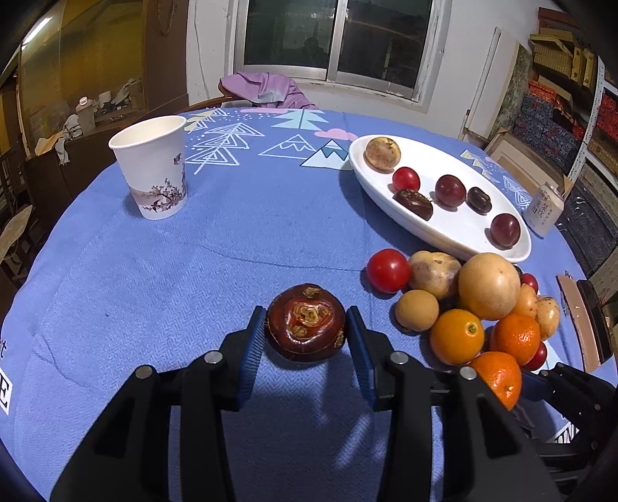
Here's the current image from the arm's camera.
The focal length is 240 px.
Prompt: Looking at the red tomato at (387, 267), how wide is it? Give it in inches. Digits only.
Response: 1.2

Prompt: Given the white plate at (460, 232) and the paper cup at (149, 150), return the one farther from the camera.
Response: white plate

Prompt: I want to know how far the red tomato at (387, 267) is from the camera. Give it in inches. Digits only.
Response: 5.9

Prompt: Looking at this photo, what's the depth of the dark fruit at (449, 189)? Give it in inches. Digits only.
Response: 9.0

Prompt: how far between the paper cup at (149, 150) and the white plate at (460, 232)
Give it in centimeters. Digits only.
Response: 30.1

